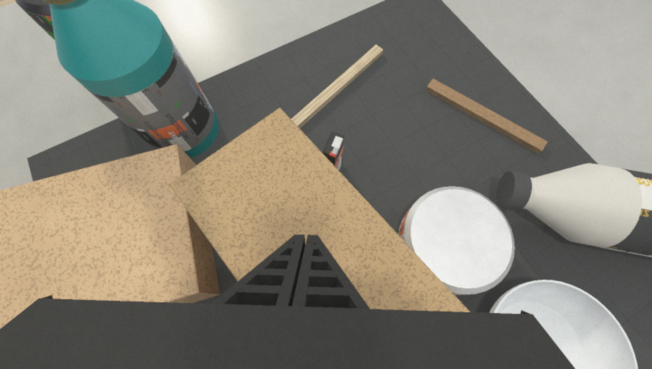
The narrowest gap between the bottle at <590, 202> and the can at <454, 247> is 0.5 centimetres.
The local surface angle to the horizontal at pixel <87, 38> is 57 degrees.
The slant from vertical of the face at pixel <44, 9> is 46 degrees.
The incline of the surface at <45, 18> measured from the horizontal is 89 degrees.
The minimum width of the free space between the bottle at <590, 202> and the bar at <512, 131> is 3.4 centimetres.
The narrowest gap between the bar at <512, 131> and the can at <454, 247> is 8.7 centimetres.
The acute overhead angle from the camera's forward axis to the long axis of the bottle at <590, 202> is 76 degrees.
